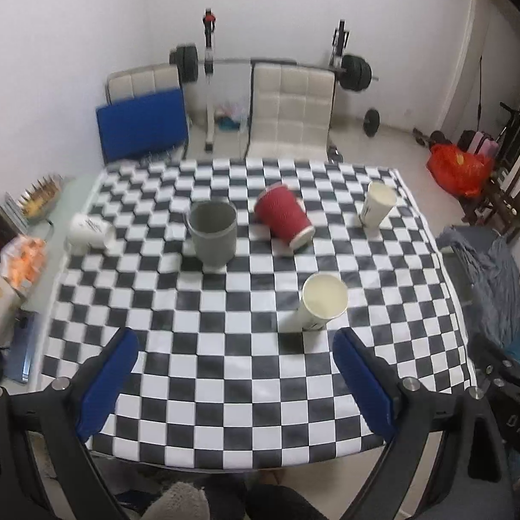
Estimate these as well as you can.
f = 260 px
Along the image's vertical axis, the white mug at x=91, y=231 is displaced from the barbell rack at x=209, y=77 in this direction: down.
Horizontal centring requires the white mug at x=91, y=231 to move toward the right.
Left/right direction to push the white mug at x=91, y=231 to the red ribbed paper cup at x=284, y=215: right.
